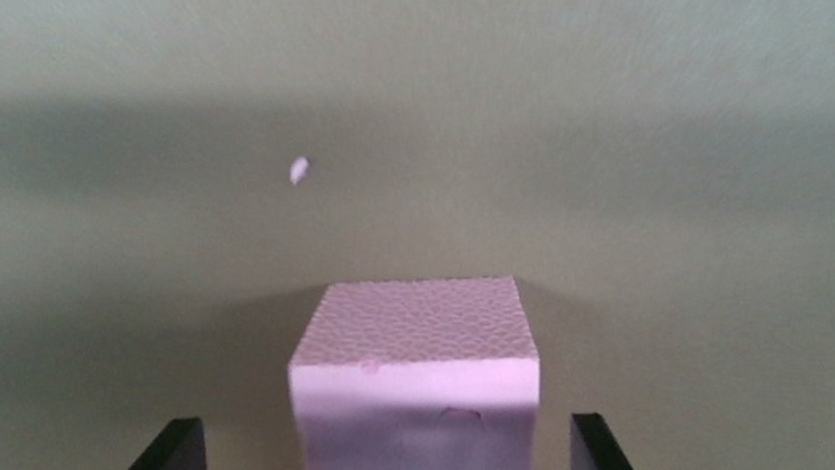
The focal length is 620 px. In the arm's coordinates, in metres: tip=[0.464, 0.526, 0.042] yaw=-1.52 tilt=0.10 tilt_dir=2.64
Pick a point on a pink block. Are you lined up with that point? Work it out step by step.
Pink block: pixel (412, 372)
Where the gripper would land: (391, 424)
Gap right in the image ≈ 0.007 m
Gap up in the image ≈ 0.026 m
Image right, in the arm's axes = (cos(yaw), sin(yaw)) = (cos(-1.52), sin(-1.52)) = (0.051, -0.999)
Image up, in the arm's axes = (-sin(yaw), cos(yaw)) = (0.999, 0.051)
Move = gap right × image right + gap up × image up = 0.007 × (0.051, -0.999) + 0.026 × (0.999, 0.051) = (0.026, -0.006) m
Goal = tip + move = (0.464, 0.526) + (0.026, -0.006) = (0.490, 0.520) m
Length of the move = √(0.026² + (-0.006)²) = 0.027 m
Lined up (within 0.02 m)? 0.027 ≥ 0.02, so no
